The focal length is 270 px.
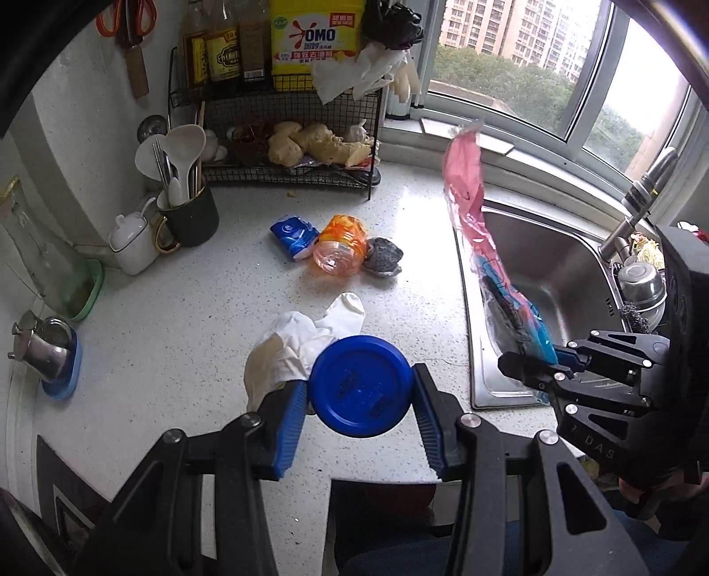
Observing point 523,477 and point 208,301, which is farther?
point 208,301

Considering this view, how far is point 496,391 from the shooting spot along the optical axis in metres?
0.278

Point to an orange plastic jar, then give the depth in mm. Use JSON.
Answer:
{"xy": [339, 253], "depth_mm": 301}

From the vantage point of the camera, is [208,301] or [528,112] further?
[528,112]

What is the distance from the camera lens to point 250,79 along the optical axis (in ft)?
0.974

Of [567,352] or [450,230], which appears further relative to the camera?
[450,230]

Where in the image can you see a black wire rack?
[288, 177]

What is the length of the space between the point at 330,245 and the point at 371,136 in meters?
0.295

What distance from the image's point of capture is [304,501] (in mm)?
207

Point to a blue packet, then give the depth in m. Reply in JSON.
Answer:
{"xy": [293, 235], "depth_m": 0.347}

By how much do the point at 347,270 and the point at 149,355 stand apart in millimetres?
280

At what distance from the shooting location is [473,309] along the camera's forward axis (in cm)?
33.2

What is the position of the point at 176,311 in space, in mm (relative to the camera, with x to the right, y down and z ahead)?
(-241, 17, 297)

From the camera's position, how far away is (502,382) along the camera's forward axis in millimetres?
285

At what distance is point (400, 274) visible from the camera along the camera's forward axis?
354mm

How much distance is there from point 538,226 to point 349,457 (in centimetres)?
55.9

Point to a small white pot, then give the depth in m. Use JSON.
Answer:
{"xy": [131, 244], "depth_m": 0.274}

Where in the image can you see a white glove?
(306, 339)

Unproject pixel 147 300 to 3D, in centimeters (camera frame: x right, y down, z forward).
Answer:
(-30.3, 0.2, 30.0)

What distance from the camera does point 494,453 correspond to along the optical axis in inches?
2.27

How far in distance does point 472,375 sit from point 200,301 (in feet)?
1.150

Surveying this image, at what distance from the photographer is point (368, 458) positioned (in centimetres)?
23.6

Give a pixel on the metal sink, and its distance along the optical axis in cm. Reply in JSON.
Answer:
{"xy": [545, 270], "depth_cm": 56.6}
